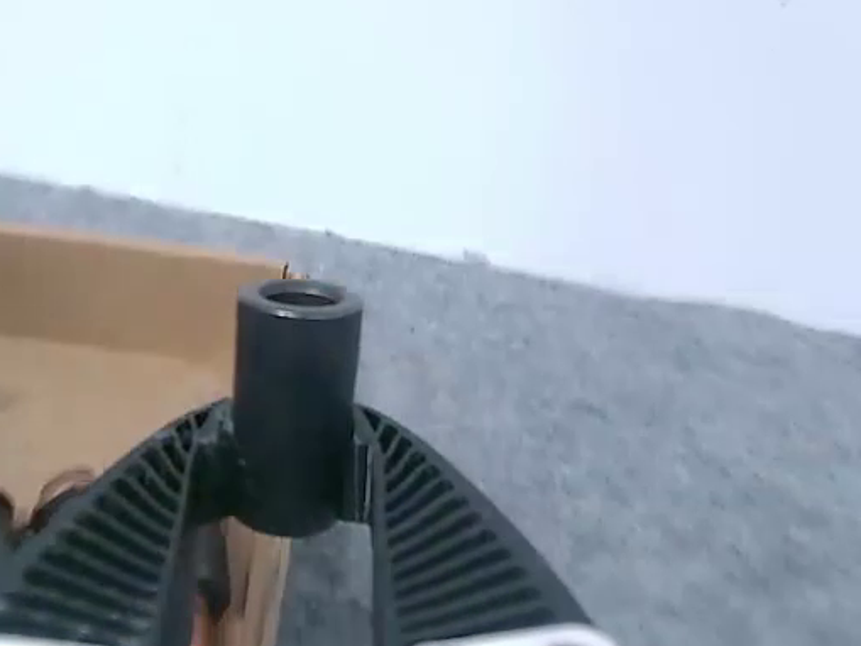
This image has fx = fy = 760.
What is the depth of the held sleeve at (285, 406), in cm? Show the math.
Physical size ≈ 1.8 cm
Endpoints: (232, 405), (352, 409)
Size in the image = √((352 − 232)² + (409 − 405)²) = 120 px
Distance = focal length × physical size / size in the image = 760 × 1.8 / 120 = 11.4 cm
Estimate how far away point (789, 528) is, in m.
0.227
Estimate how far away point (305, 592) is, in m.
0.190
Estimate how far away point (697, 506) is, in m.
0.232
